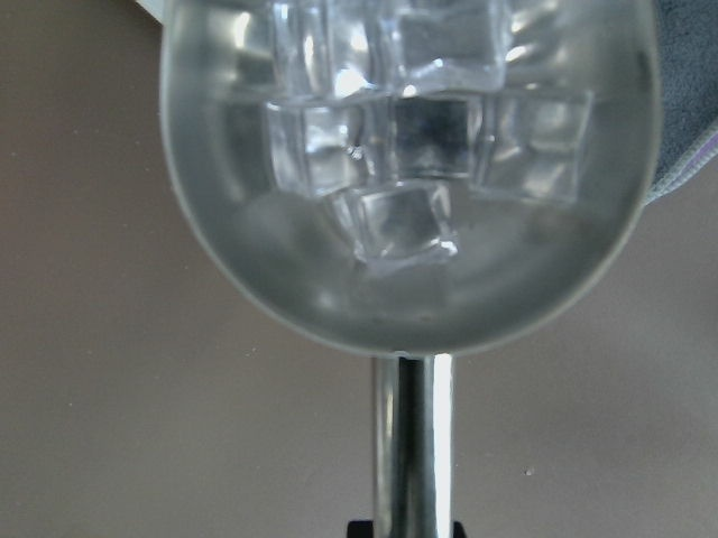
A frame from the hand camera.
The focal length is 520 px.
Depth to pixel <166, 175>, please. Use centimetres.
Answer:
26.6
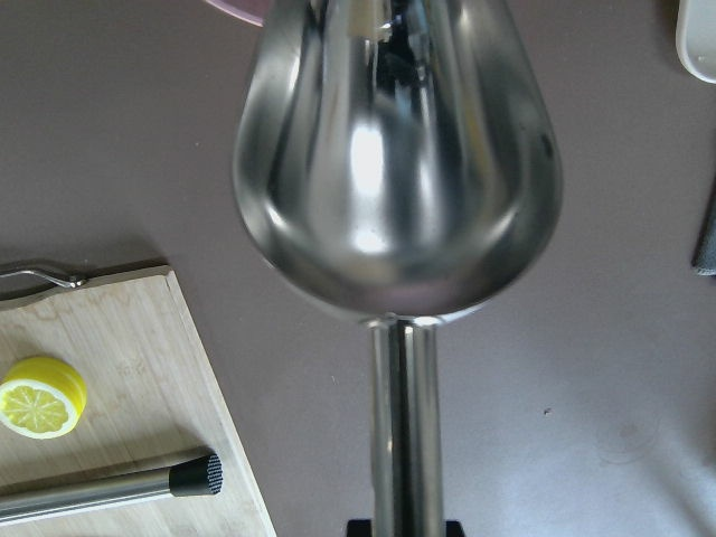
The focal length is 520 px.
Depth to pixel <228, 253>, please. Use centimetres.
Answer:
37.0
